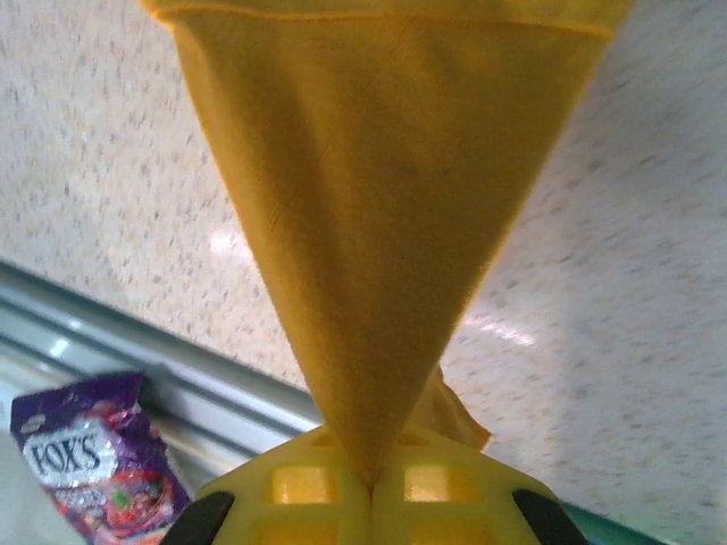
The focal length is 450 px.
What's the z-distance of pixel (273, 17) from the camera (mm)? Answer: 171 mm
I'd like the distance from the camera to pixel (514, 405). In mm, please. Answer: 210 mm
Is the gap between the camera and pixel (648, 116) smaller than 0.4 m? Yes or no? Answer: yes
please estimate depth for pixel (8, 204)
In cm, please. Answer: 26.9 cm
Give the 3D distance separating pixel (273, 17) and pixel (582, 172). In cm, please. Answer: 13.4 cm
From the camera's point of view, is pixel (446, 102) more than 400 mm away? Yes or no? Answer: no
